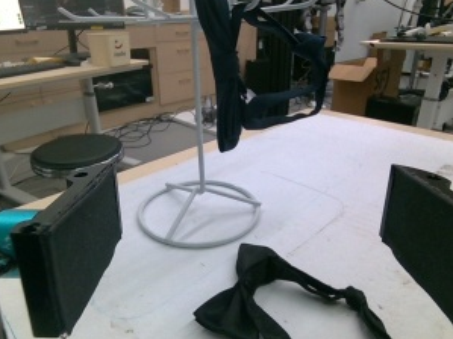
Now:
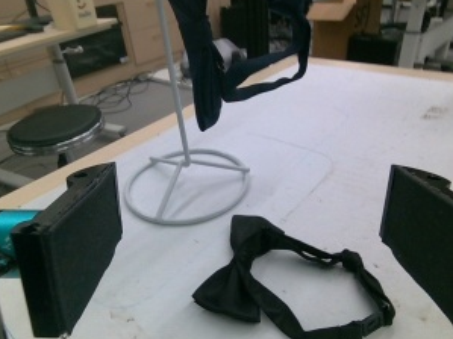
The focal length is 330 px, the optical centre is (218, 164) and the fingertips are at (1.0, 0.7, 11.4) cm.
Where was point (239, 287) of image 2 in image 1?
[241, 310]
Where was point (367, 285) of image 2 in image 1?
[370, 323]
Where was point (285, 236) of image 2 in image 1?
[291, 267]
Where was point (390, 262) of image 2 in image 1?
[394, 306]
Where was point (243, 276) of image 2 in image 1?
[245, 300]
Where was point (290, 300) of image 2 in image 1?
[291, 330]
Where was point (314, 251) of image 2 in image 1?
[318, 285]
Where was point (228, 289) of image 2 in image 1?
[229, 311]
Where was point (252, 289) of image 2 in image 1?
[253, 314]
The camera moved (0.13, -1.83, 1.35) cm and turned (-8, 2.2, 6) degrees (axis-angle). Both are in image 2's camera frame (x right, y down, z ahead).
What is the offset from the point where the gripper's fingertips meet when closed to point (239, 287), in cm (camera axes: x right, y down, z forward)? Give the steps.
In image 1: (241, 310)
Lens distortion: small
Without the rotation = (241, 310) rotated by (8, -2.2, -6) degrees = (240, 255)
Parallax in y = 255 - 287 = -32 px
Pixels from centre = 255 - 164 = 91 px
Depth = (focal length * move down - pixels from centre * move ahead) / parallax = (330 * (-1.83) - 91 * 1.35) / (-32) = (-603.9 - 122.85) / (-32) = -726.75 / (-32) = 22.7 cm
Right of the camera = (x - centre x) * depth / focal length = (239 - 218) * 22.7 / 330 = 1.4 cm
Down from the camera = (y - centre y) * depth / focal length = (287 - 164) * 22.7 / 330 = 8.5 cm
From the fingertips = (right, down, depth) - fingertips = (1.4, 8.5, 22.7) - (1.0, 0.7, 11.4) = (0.4, 7.8, 11.3) cm
Between the fingers? no
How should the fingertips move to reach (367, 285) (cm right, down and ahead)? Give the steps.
In image 1: (370, 323)
Lens distortion: small
Without the rotation = (370, 323) rotated by (8, -2.2, -6) degrees = (360, 253)
Parallax in y = 253 - 285 = -32 px
Pixels from centre = 253 - 164 = 89 px
Depth = (focal length * move down - pixels from centre * move ahead) / parallax = (330 * (-1.83) - 89 * 1.35) / (-32) = (-603.9 - 120.15) / (-32) = -724.05 / (-32) = 22.6 cm
Right of the camera = (x - centre x) * depth / focal length = (367 - 218) * 22.6 / 330 = 10.2 cm
Down from the camera = (y - centre y) * depth / focal length = (285 - 164) * 22.6 / 330 = 8.3 cm
From the fingertips = (right, down, depth) - fingertips = (10.2, 8.3, 22.6) - (1.0, 0.7, 11.4) = (9.2, 7.6, 11.2) cm
Between the fingers? no
